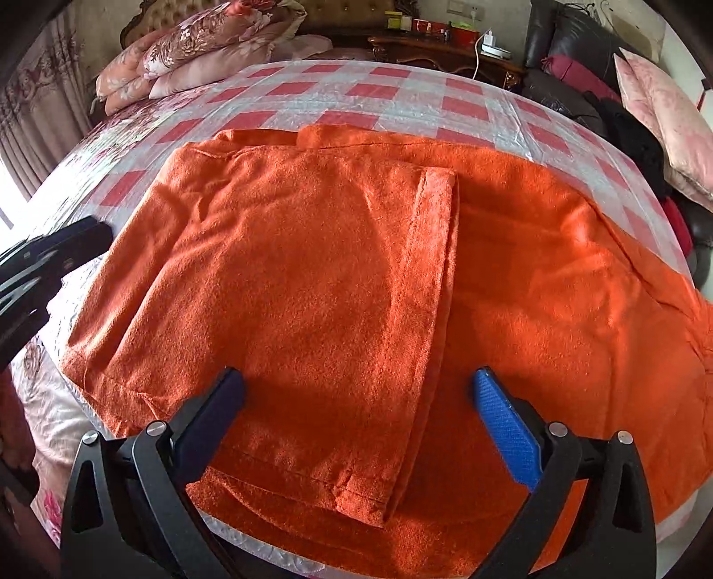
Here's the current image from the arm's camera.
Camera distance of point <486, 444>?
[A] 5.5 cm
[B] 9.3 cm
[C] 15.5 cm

B

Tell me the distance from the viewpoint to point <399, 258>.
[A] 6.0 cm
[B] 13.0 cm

B

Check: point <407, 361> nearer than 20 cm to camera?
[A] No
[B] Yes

B

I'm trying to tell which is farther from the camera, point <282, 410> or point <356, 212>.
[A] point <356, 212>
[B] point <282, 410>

A

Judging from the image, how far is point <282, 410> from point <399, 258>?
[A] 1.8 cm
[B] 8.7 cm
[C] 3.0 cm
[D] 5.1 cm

B

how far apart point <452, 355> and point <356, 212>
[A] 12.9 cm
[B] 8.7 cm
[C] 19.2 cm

B

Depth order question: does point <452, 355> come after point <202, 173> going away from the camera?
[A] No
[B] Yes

A

